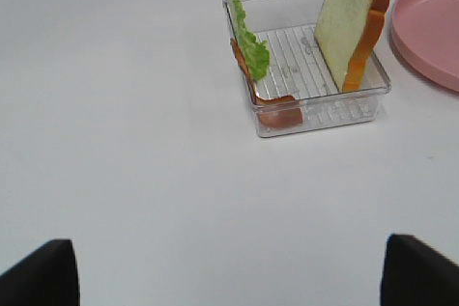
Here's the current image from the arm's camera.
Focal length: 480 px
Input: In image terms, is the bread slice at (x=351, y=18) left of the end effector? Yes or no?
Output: No
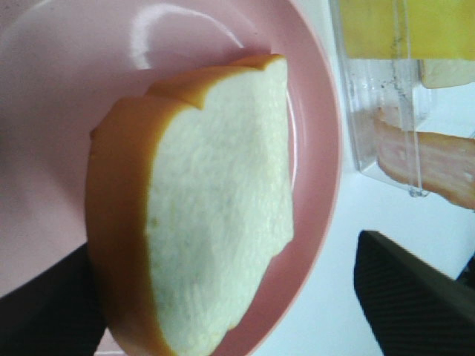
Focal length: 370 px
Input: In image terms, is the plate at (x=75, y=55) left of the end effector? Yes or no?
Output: Yes
